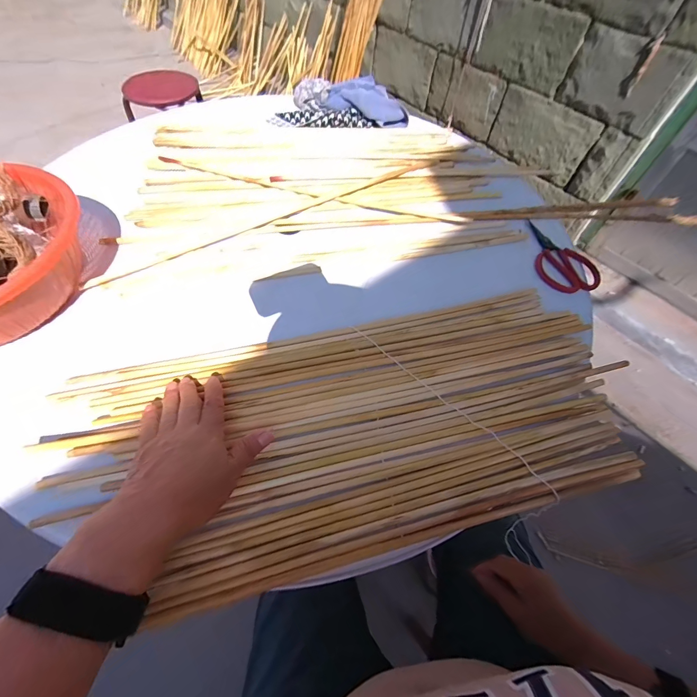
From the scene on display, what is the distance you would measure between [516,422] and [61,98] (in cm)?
232.1

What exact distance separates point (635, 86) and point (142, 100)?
4.950 feet

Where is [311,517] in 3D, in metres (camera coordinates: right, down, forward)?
(-0.034, 0.154, 0.316)

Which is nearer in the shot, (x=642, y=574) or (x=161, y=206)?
(x=161, y=206)

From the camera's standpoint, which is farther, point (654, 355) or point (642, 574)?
point (654, 355)

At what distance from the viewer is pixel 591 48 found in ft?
3.102

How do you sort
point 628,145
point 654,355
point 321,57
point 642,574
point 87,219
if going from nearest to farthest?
point 87,219, point 642,574, point 628,145, point 654,355, point 321,57

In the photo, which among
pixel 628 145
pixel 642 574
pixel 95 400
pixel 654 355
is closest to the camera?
pixel 95 400

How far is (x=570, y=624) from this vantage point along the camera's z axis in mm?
389

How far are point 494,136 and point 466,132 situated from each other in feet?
0.396

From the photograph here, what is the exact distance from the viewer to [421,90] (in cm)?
137.4

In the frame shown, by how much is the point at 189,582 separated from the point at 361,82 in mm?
809

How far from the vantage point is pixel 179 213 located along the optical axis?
0.516 meters

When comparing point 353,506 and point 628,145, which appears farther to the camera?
point 628,145

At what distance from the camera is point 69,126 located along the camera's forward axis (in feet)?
5.037

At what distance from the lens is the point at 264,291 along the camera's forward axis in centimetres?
46.6

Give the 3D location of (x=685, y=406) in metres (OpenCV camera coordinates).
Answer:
(1.004, 0.173, 1.035)

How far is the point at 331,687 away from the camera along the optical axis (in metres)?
0.379

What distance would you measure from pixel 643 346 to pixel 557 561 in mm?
751

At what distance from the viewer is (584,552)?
868mm

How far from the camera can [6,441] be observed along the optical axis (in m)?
0.333

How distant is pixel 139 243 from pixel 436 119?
1354 millimetres

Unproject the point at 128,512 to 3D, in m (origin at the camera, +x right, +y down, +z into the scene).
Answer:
(-0.140, 0.105, 0.221)
